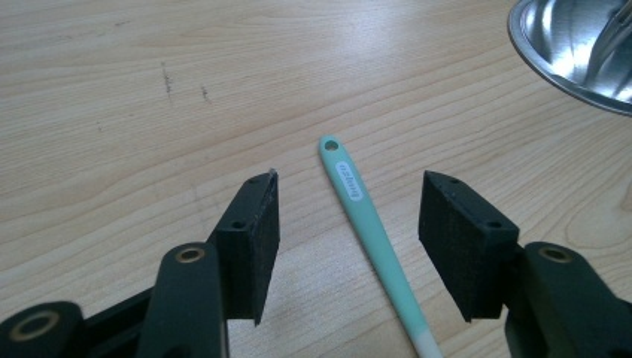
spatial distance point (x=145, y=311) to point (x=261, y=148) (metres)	0.13
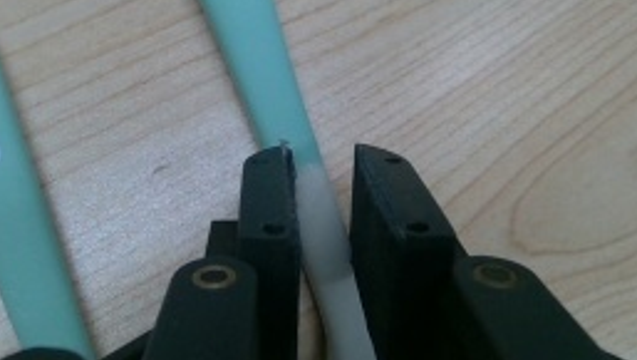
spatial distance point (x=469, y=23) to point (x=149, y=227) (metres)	0.09
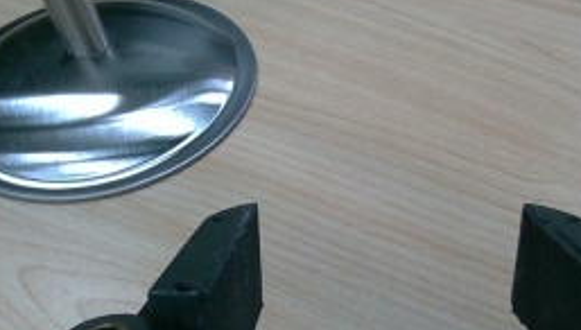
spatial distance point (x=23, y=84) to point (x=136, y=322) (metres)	0.20
